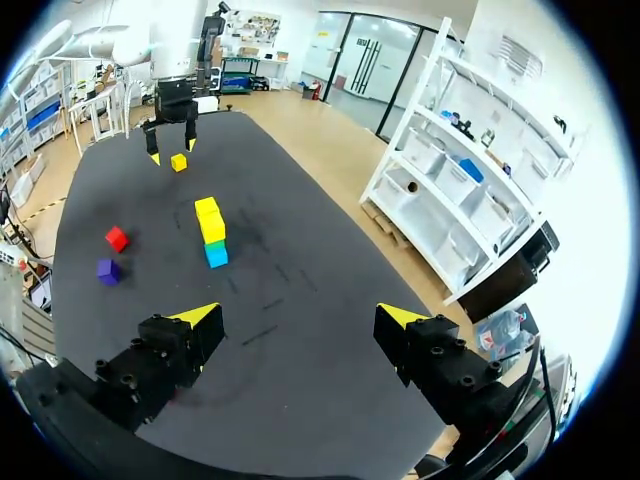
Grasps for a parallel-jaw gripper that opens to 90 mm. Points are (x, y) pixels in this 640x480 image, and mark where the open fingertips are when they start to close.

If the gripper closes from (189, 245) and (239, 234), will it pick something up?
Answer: Yes

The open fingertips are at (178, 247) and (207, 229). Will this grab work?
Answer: No

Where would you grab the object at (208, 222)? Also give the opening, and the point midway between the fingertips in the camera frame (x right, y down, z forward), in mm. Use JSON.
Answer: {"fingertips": [[194, 233], [227, 224]], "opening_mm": 53, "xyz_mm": [-143, -6, 294]}

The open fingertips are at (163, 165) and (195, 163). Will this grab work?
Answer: Yes

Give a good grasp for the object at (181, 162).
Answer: [[168, 167], [190, 162]]

